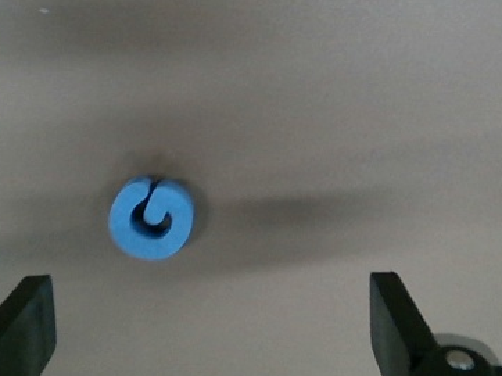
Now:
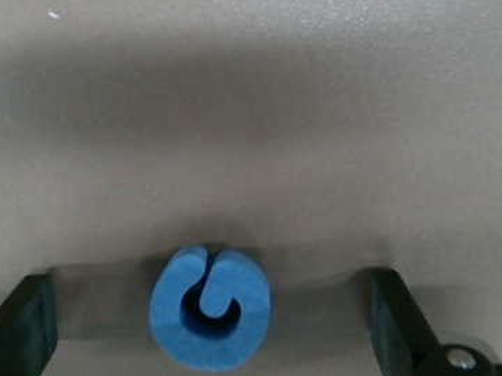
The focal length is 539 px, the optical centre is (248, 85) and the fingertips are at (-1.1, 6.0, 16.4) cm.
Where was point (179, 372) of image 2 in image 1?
[128, 261]
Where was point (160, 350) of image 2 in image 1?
[114, 244]
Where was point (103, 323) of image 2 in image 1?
[73, 226]
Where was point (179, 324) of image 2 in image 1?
[129, 228]
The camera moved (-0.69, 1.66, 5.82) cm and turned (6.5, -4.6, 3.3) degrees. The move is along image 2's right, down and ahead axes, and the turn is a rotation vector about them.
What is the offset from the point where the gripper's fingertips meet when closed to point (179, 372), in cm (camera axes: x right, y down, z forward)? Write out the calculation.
In image 1: (128, 261)
Lens distortion: small
With the camera's turn undone = (128, 261) rotated by (-6.5, 4.6, -3.3) degrees = (181, 334)
Parallax in y = 334 - 372 = -38 px
Pixels from centre = 334 - 85 = 249 px
Depth = (focal length * move down - pixels from centre * move ahead) / parallax = (539 * 1.66 - 249 * 5.82) / (-38) = (894.74 - 1449.18) / (-38) = -554.44 / (-38) = 14.6 cm
Right of the camera = (x - centre x) * depth / focal length = (179 - 248) * 14.6 / 539 = -1.9 cm
Down from the camera = (y - centre y) * depth / focal length = (372 - 85) * 14.6 / 539 = 7.8 cm
Offset = (right, down, depth) - fingertips = (-1.9, 7.8, 14.6) - (-1.1, 6.0, 16.4) = (-0.8, 1.8, -1.8) cm
Between the fingers? maybe
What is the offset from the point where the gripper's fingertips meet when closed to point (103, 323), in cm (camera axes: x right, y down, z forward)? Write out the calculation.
In image 1: (73, 226)
Lens distortion: small
With the camera's turn undone = (73, 226) rotated by (-6.5, 4.6, -3.3) degrees = (124, 299)
Parallax in y = 299 - 323 = -24 px
Pixels from centre = 299 - 85 = 214 px
Depth = (focal length * move down - pixels from centre * move ahead) / parallax = (539 * 1.66 - 214 * 5.82) / (-24) = (894.74 - 1245.48) / (-24) = -350.74 / (-24) = 14.6 cm
Right of the camera = (x - centre x) * depth / focal length = (103 - 248) * 14.6 / 539 = -3.9 cm
Down from the camera = (y - centre y) * depth / focal length = (323 - 85) * 14.6 / 539 = 6.4 cm
Offset = (right, down, depth) - fingertips = (-3.9, 6.4, 14.6) - (-1.1, 6.0, 16.4) = (-2.8, 0.4, -1.8) cm
Between the fingers? maybe
